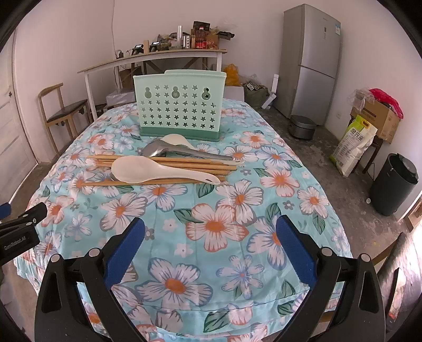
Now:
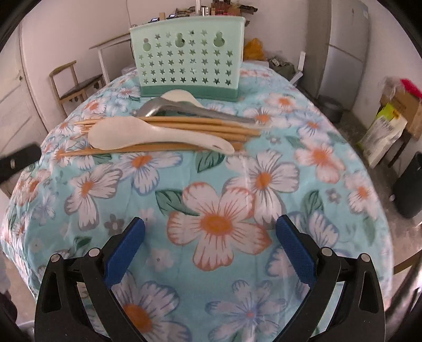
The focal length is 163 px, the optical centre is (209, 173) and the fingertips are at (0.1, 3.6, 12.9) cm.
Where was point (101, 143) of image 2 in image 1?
[124, 177]
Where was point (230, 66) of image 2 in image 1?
[214, 114]
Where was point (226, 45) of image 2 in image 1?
[211, 99]
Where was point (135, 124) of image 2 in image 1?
[147, 163]
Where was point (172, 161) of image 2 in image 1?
[181, 191]
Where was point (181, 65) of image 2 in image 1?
[176, 112]
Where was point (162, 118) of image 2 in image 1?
[166, 159]
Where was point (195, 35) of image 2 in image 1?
[188, 90]
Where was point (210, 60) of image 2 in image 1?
[198, 110]
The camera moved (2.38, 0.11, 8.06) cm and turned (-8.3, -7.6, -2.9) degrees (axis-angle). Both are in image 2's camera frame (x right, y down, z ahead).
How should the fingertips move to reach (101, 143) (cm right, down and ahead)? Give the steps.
Same point in image 1: (124, 177)
Lens distortion: too large to triangulate
Depth ≈ 14.9 cm
Right of the camera ≈ -11.9 cm
Down from the camera ≈ -3.4 cm
From the fingertips = (right, down, depth) − fingertips = (-11.9, -3.4, 14.9) − (0.1, 3.6, 12.9) = (-12.0, -7.0, 2.0) cm
Between the fingers? no
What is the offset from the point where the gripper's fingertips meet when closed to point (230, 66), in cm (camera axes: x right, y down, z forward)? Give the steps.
Same point in image 1: (214, 114)
Lens distortion: too large to triangulate
Depth ≈ 19.8 cm
Right of the camera ≈ 3.2 cm
Down from the camera ≈ -15.7 cm
From the fingertips = (right, down, depth) − fingertips = (3.2, -15.7, 19.8) − (0.1, 3.6, 12.9) = (3.1, -19.3, 6.9) cm
Between the fingers? no
